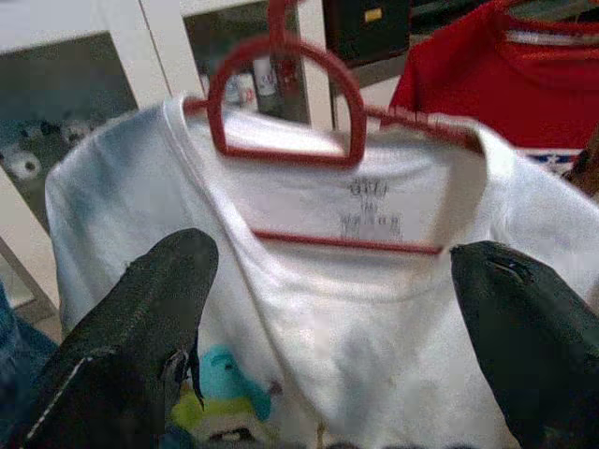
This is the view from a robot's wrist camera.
Of point (114, 224) and point (512, 225), which has the smaller depth?
point (512, 225)
Which of the two, point (225, 315) or point (295, 148), is further from the camera?
point (225, 315)
How far from point (238, 374) is point (65, 282)? Roughly is fine.
155 millimetres
